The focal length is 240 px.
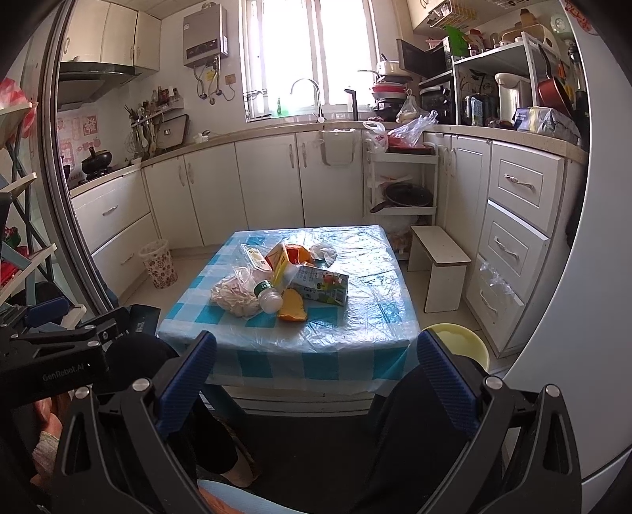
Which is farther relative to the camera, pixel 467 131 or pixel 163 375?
pixel 467 131

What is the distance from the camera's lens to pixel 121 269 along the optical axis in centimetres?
113.8

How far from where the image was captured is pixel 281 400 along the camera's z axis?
69.1cm

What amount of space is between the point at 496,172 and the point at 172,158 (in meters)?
1.723

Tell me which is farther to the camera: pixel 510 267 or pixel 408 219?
pixel 408 219

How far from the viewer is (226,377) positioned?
0.376 meters

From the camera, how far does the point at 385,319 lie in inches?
15.65

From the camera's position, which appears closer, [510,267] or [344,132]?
[510,267]

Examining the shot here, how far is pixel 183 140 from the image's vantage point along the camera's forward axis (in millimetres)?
1619

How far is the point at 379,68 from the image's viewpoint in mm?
1311

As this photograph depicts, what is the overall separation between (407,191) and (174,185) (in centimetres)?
146.1

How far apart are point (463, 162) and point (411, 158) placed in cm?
27.1

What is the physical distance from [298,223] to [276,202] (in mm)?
190

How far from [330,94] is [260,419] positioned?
2073mm

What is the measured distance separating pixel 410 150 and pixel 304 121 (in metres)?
0.976

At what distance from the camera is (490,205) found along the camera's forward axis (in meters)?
0.693

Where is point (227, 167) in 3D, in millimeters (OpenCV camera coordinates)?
(-538, -544, 1347)

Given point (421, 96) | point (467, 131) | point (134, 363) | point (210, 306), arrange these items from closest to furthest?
point (134, 363)
point (210, 306)
point (467, 131)
point (421, 96)

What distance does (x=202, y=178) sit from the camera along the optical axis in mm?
1374

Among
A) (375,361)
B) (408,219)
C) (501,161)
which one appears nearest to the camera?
(375,361)

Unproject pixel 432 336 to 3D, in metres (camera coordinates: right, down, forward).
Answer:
(0.054, 0.037, 0.100)

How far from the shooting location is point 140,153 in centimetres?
156.7

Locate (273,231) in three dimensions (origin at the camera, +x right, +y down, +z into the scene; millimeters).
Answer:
(-139, -86, 797)
